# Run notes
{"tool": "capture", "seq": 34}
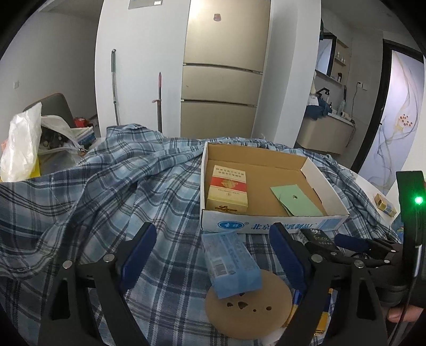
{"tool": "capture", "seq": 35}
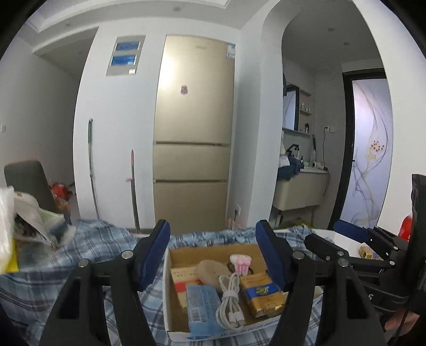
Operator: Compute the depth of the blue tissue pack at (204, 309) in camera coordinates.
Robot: 153 mm
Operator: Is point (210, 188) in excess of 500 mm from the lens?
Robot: yes
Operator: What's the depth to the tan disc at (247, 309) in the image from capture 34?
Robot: 108 mm
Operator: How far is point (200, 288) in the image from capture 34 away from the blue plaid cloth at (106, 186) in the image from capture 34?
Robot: 196 mm
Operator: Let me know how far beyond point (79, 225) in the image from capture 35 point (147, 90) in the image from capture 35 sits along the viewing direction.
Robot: 996 mm
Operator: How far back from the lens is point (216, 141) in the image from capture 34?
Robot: 397 mm
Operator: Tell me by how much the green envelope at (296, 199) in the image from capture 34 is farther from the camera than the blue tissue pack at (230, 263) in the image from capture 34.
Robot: 135 mm
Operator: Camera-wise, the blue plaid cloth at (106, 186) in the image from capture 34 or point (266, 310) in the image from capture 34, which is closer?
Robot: point (266, 310) in the image from capture 34
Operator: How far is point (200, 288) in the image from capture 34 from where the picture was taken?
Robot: 142 mm
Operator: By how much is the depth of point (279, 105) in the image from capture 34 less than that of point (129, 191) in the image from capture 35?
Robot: 271 mm
